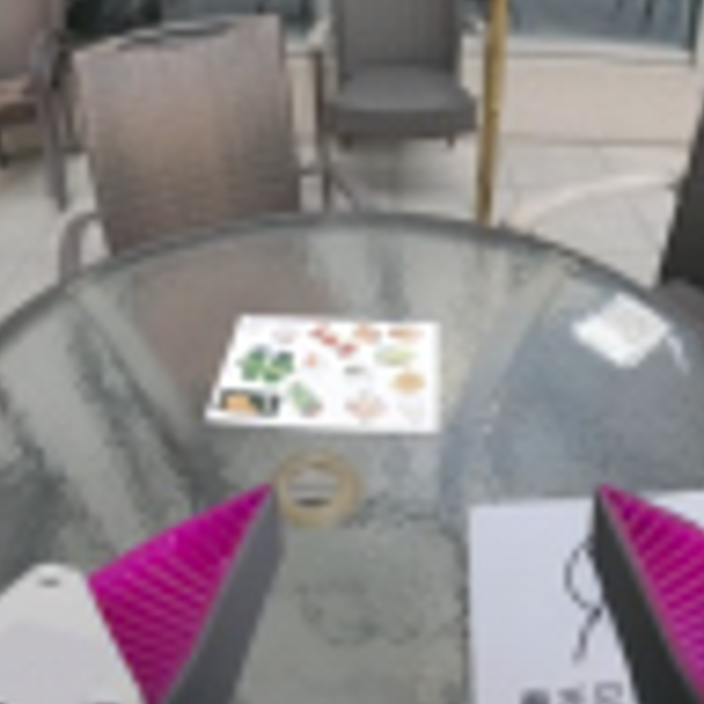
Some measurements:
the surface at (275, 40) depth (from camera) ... 52.8 inches
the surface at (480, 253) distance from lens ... 30.8 inches
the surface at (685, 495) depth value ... 19.5 inches
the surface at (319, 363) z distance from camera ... 25.7 inches
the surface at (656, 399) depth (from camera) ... 22.9 inches
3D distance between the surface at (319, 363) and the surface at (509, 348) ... 7.7 inches
